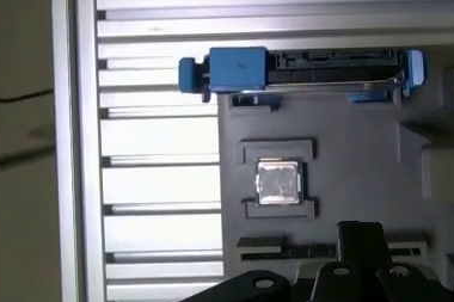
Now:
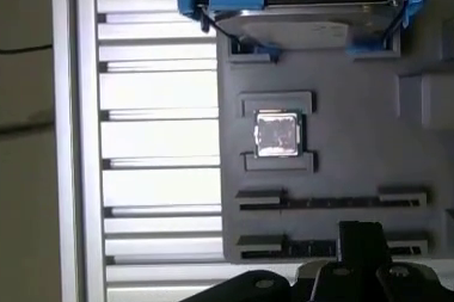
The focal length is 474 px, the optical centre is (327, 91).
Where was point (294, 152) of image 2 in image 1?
[295, 200]
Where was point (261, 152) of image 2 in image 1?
[262, 200]
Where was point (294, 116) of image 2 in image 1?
[295, 164]
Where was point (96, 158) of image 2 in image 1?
[97, 204]
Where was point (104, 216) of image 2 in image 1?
[106, 261]
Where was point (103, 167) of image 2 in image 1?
[104, 213]
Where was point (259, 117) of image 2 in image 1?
[260, 165]
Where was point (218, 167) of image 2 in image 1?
[219, 212]
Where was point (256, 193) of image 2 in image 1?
[257, 241]
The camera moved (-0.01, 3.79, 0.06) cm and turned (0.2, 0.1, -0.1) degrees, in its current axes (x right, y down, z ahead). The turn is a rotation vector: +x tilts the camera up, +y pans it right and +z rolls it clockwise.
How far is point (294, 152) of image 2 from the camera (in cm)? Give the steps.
In image 1: (295, 200)
Lens distortion: small
Corrected for the turn = (295, 200) rotated by (-0.2, -0.1, 0.1) degrees = (294, 202)
Parallax in y = 202 - 152 = 50 px
Pixels from centre = 202 - 91 = 111 px
Depth = (focal length * move down - pixels from centre * move ahead) / parallax = (474 * 3.79 - 111 * 0.06) / 50 = (1796.46 - 6.66) / 50 = 1789.8 / 50 = 35.8 cm
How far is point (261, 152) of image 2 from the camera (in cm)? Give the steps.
In image 1: (262, 200)
Lens distortion: small
Corrected for the turn = (262, 200) rotated by (-0.2, -0.1, 0.1) degrees = (261, 202)
Parallax in y = 202 - 152 = 50 px
Pixels from centre = 202 - 91 = 111 px
Depth = (focal length * move down - pixels from centre * move ahead) / parallax = (474 * 3.79 - 111 * 0.06) / 50 = (1796.46 - 6.66) / 50 = 1789.8 / 50 = 35.8 cm
